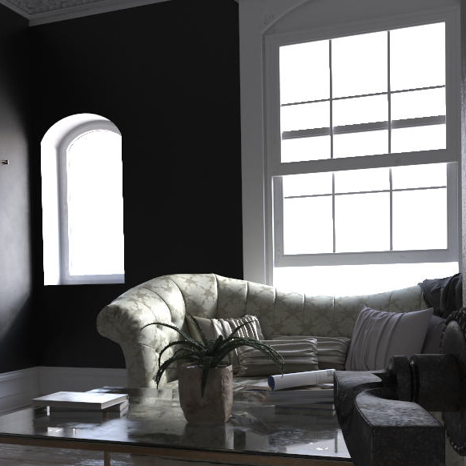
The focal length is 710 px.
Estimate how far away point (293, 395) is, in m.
2.79
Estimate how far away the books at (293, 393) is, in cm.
278.6
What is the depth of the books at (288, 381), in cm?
280.3
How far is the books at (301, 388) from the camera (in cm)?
278.1
